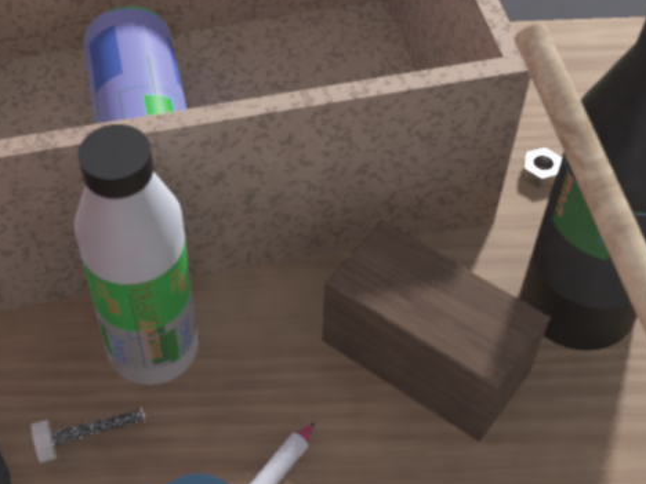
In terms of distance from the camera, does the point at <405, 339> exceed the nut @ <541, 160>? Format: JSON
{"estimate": false}

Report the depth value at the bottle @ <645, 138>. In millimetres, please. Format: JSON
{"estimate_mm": 447}

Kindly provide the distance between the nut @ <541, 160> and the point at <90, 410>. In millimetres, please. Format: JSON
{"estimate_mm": 293}

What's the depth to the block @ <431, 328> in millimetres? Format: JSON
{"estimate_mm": 507}

